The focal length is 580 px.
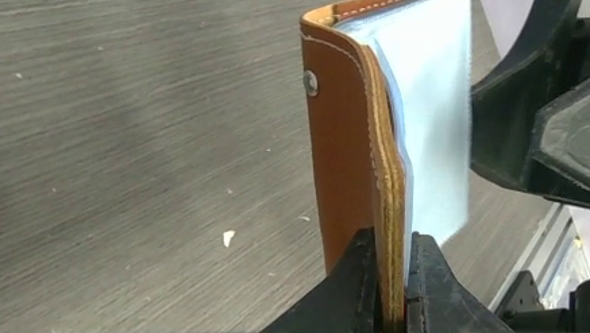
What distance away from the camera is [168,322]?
30.5cm

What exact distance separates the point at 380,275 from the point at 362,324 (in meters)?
0.018

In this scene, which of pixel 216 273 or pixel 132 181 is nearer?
pixel 132 181

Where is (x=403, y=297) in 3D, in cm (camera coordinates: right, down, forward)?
(1.9, 2.3, 9.9)

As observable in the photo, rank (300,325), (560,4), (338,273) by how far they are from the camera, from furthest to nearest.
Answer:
(560,4) > (338,273) > (300,325)

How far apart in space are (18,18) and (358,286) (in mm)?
248

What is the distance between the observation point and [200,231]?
0.332 m

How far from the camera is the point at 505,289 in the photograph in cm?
57.7

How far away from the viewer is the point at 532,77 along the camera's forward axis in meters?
0.241

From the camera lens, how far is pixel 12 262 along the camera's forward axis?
263 mm

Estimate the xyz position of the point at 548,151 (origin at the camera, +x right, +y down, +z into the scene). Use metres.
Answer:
(0.080, -0.005, 0.174)

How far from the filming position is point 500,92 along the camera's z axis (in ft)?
0.762

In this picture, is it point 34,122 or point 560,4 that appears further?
point 34,122

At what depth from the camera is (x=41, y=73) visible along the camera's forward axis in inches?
11.50

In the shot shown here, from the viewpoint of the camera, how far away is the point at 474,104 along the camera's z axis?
0.729ft

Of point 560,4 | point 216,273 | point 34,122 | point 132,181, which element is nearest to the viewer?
point 560,4

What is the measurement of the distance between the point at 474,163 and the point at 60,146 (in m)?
0.188

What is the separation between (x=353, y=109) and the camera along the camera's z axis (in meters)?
0.128

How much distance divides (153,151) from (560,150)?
215 mm

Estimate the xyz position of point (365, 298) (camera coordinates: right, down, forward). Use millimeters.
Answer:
(12, 22, 97)

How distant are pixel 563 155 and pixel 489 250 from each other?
16.47 inches

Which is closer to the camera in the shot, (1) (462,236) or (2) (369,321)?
(2) (369,321)

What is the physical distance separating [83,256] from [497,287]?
421mm
